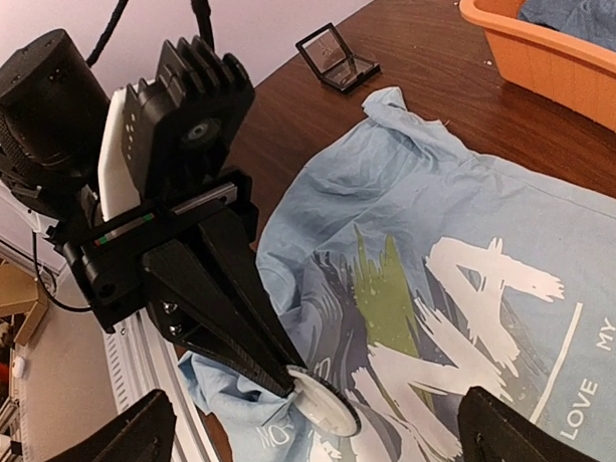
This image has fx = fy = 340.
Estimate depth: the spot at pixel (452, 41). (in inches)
16.5 inches
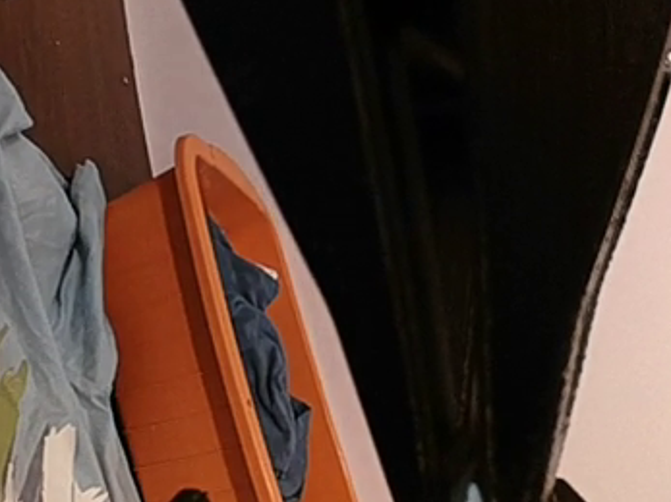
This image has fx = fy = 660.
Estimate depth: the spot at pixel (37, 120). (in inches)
17.0 inches
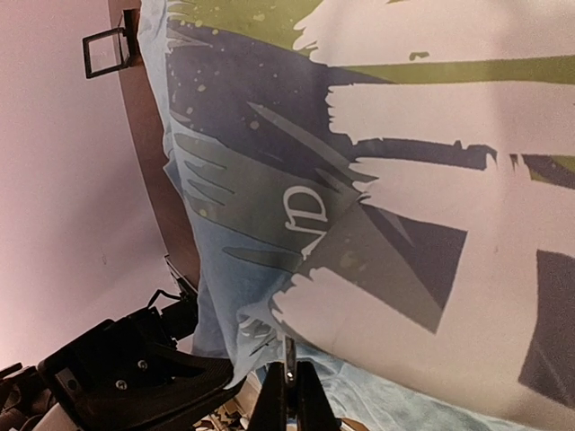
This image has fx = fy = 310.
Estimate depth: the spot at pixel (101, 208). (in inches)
21.3 inches
